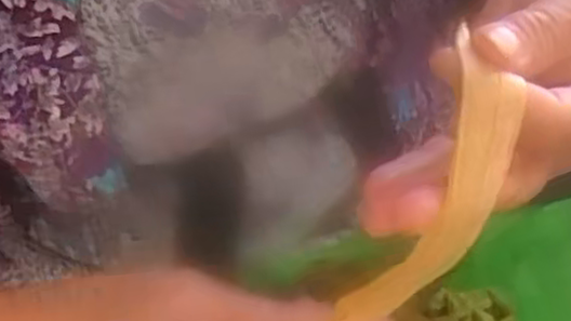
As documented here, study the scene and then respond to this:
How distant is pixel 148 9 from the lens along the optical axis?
0.305 metres

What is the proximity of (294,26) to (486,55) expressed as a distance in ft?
0.415

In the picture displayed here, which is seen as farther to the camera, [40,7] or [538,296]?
[538,296]

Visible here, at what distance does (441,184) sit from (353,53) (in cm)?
13.7

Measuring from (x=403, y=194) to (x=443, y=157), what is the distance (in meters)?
0.059

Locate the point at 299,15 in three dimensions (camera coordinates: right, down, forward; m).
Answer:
(0.006, -0.067, 0.362)

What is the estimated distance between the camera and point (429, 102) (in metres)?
0.469

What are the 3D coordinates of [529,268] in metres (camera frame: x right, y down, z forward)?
(0.154, 0.068, 0.495)

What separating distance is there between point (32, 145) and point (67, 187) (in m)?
0.029

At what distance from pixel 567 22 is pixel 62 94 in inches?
7.33

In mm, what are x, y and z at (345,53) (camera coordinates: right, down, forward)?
(29, -51, 374)

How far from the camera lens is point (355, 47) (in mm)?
375

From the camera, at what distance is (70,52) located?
0.297 m

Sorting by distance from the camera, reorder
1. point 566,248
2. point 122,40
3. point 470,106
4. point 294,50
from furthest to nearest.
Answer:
1. point 566,248
2. point 294,50
3. point 122,40
4. point 470,106

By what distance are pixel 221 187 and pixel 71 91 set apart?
11.9 cm

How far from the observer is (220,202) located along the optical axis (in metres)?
0.402

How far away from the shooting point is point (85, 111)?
30.6 cm

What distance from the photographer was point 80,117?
307mm

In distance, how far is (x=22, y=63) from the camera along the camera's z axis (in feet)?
0.940

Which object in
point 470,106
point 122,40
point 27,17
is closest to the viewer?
point 470,106

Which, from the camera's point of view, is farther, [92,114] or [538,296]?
[538,296]

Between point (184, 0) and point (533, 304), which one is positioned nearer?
point (184, 0)

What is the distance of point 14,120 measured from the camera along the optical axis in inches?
11.69
